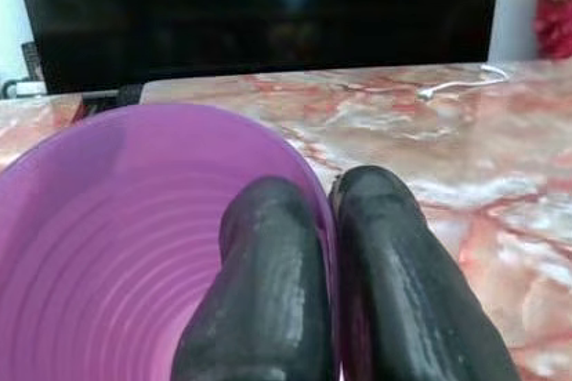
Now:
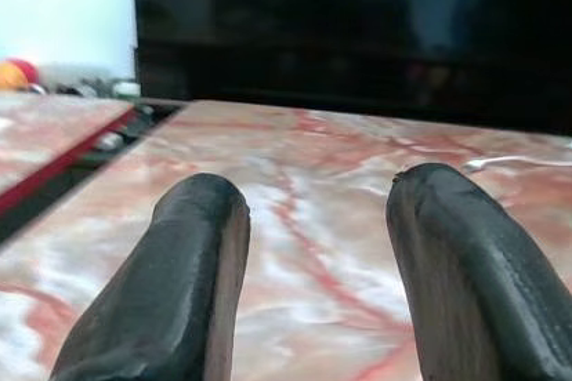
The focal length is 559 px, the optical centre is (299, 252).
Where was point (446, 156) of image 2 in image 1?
[398, 92]
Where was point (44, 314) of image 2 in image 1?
hidden
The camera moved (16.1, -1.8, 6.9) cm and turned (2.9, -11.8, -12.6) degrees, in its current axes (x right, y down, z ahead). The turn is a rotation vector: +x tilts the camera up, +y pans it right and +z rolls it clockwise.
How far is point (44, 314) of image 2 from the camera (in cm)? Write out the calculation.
Match in image 1: hidden, so can't triangulate
Depth ≈ 33.2 cm
